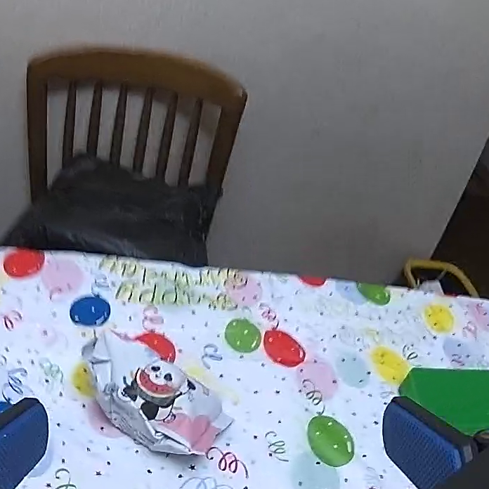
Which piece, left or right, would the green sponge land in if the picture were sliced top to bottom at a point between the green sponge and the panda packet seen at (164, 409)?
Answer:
right
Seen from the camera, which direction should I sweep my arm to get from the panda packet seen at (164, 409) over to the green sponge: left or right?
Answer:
right
